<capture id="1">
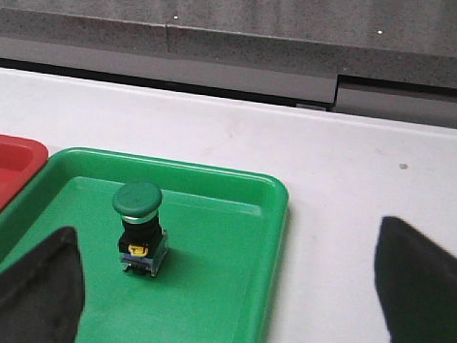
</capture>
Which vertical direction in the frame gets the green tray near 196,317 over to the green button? up
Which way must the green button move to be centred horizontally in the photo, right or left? right
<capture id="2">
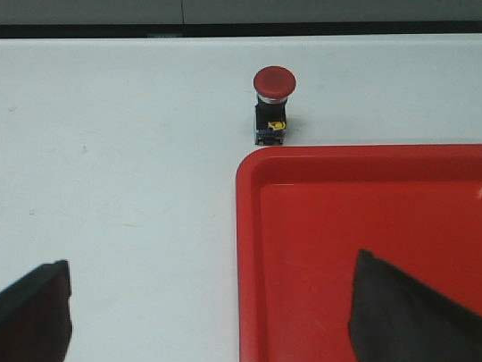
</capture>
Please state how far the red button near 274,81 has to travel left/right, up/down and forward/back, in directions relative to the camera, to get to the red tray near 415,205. 131 mm to the right / 110 mm down / 12 mm forward
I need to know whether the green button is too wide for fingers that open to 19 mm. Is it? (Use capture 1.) yep
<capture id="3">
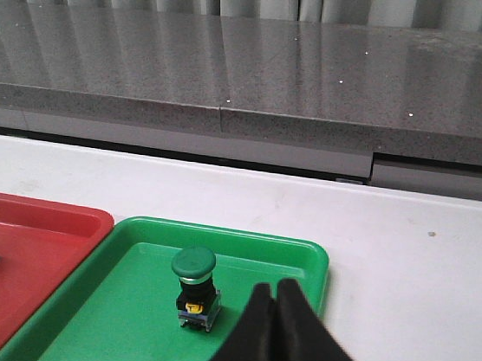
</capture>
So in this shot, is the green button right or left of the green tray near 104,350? right
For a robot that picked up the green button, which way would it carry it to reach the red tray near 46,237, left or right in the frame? left
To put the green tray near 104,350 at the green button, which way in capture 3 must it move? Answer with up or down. up
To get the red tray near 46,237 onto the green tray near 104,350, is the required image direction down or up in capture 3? down
